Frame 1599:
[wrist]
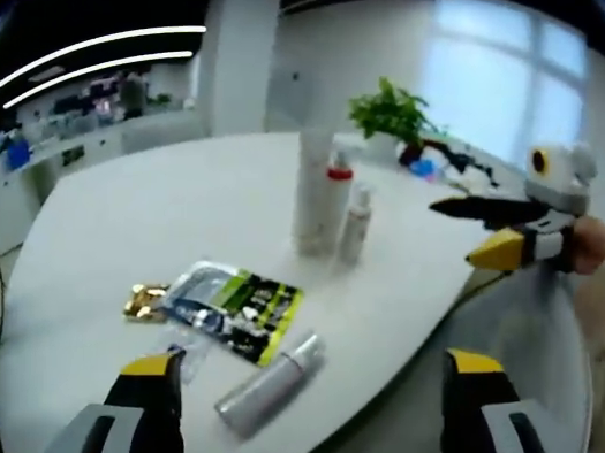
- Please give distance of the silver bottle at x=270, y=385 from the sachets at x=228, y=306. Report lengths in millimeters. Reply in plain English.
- As the crow flies, the silver bottle at x=270, y=385 to the sachets at x=228, y=306 is 120 millimeters.
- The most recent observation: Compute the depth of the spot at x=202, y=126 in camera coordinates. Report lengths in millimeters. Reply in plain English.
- The distance from the camera to the spot at x=202, y=126 is 1167 millimeters.
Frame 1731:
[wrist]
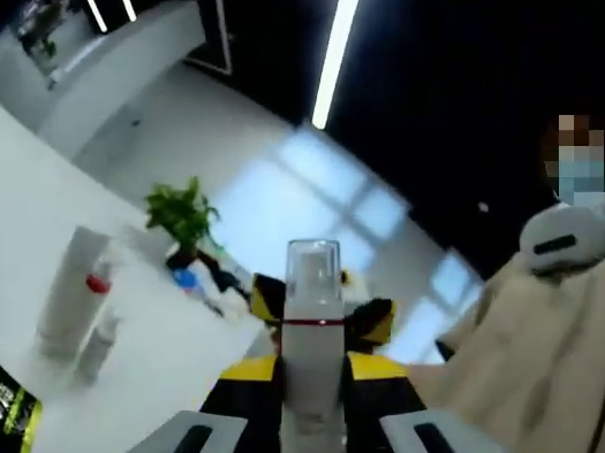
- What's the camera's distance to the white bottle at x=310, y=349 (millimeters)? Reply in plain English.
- The camera sees the white bottle at x=310, y=349 at a depth of 100 millimeters.
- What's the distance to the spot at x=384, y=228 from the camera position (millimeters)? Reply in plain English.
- Relative to the camera, the spot at x=384, y=228 sits at a depth of 2559 millimeters.
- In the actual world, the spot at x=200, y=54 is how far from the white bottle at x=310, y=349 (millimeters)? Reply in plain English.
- The estimated distance from the white bottle at x=310, y=349 to the spot at x=200, y=54 is 3862 millimeters.
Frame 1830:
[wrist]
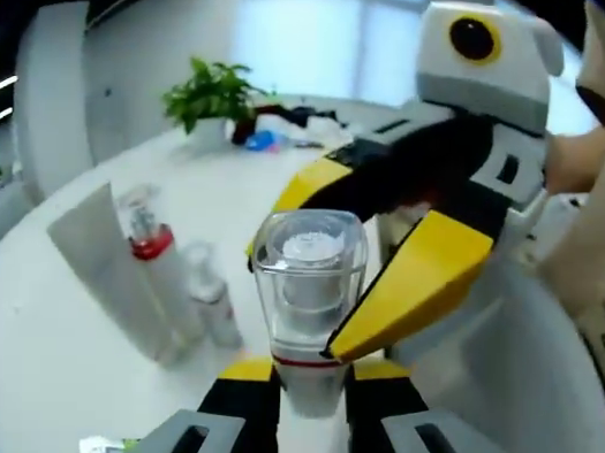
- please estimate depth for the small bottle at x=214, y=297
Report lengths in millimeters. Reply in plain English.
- The distance between the lens and the small bottle at x=214, y=297 is 177 millimeters.
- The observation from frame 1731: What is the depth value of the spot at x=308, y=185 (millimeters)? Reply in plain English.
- The spot at x=308, y=185 lies at roughly 2543 millimeters from the camera.
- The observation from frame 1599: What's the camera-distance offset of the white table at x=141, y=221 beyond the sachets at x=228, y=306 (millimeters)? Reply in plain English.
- The offset in depth of the white table at x=141, y=221 relative to the sachets at x=228, y=306 is 141 millimeters.
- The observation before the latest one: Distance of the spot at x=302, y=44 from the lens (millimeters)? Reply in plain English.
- From the lens, the spot at x=302, y=44 is about 2108 millimeters away.
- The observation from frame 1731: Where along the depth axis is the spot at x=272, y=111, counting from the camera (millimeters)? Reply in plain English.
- The spot at x=272, y=111 lies at roughly 2696 millimeters from the camera.
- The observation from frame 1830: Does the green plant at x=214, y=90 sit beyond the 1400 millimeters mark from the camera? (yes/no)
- no
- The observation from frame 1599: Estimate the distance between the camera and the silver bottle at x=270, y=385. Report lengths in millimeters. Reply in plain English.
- The distance between the lens and the silver bottle at x=270, y=385 is 168 millimeters.
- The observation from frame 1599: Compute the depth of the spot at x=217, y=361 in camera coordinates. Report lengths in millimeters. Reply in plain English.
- The camera sees the spot at x=217, y=361 at a depth of 206 millimeters.
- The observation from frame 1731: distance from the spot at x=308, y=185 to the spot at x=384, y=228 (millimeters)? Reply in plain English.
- The direct distance between the spot at x=308, y=185 and the spot at x=384, y=228 works out to 935 millimeters.
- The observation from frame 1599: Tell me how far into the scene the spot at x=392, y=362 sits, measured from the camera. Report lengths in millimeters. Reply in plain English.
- Measured from the camera, the spot at x=392, y=362 is 224 millimeters away.
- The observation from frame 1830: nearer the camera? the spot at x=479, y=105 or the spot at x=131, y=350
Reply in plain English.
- Checking the spot at x=479, y=105 against the spot at x=131, y=350, the one with less depth is the spot at x=479, y=105.
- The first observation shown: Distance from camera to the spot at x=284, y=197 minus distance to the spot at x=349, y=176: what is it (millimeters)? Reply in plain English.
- From the viewpoint, the spot at x=284, y=197 is farther than the spot at x=349, y=176 by approximately 201 millimeters.
